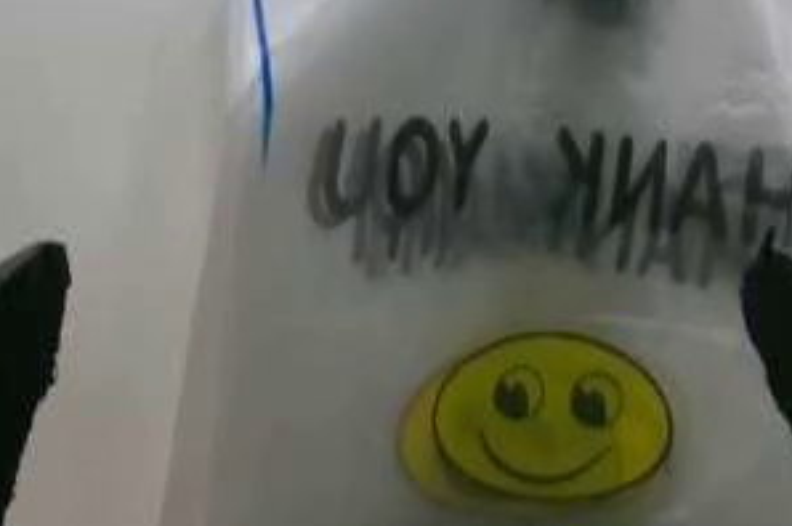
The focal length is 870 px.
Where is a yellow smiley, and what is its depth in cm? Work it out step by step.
Location: (543, 415)
Edge pixels: (404, 420), (667, 414)
Size in pixels = sqrt((667 - 404)**2 + (420 - 414)**2) = 263 px
Real size ~ 11.9 cm
Distance from the camera = focal length * real size / size in pixels = 870 * 11.9 / 263 = 39.4 cm
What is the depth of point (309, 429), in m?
0.358
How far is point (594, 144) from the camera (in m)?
0.371
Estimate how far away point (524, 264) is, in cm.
38.1
